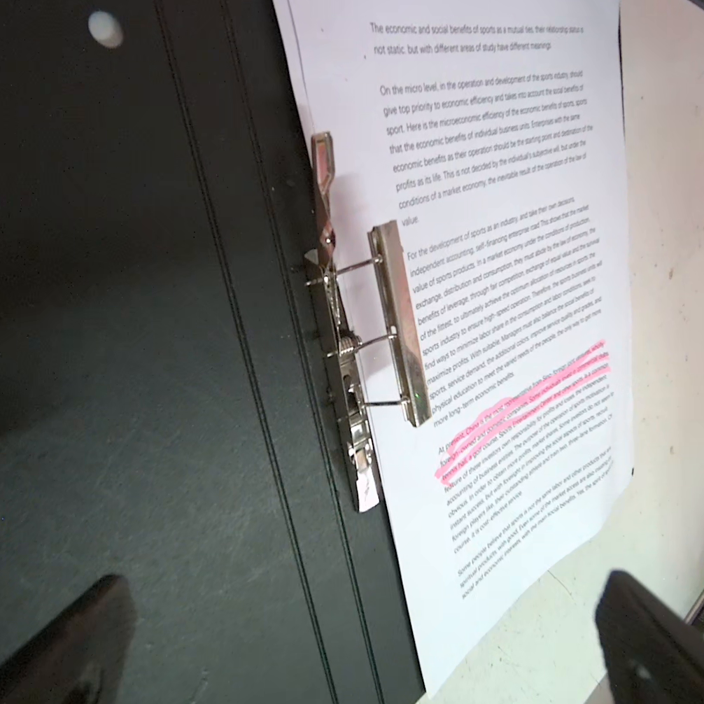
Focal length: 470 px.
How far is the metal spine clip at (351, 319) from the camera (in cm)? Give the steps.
Actual span ~ 3.5 cm
Opposite edges: (317, 326), (412, 308)
Span in pixels = sqrt((412 - 317)**2 + (326 - 308)**2) = 97 px
Depth = focal length * actual span / span in pixels = 470 * 3.5 / 97 = 17.0 cm
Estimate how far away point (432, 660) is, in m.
0.23
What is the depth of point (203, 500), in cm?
15.1
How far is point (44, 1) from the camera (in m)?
0.11
